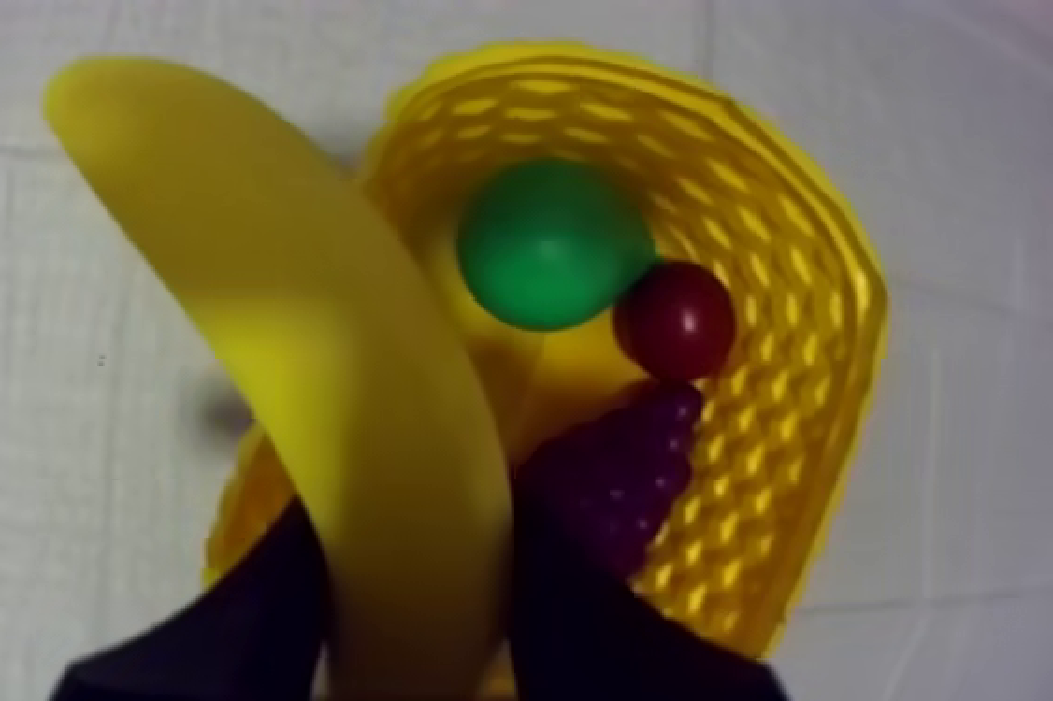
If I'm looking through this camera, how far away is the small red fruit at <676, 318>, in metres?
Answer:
Approximately 0.260 metres.
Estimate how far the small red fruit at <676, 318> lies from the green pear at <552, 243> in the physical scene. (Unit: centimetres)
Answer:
Looks like 5.9 centimetres.
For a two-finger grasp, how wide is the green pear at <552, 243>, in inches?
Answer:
My estimate is 2.6 inches.
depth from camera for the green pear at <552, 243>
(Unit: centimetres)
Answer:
That's 23.9 centimetres.
